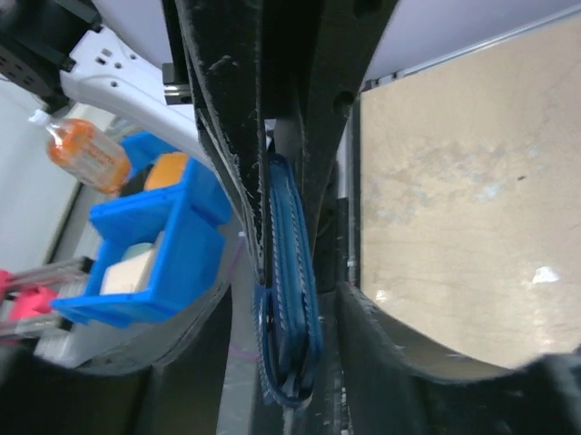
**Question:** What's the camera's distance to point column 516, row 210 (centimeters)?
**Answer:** roughly 40.7 cm

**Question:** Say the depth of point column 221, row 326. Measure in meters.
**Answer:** roughly 0.122 m

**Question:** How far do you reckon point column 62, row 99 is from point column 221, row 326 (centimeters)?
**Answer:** roughly 37.7 cm

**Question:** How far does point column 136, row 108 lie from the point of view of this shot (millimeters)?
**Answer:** roughly 373 mm

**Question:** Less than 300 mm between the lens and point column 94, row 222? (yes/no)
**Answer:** no

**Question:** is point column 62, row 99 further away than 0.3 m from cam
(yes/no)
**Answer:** yes

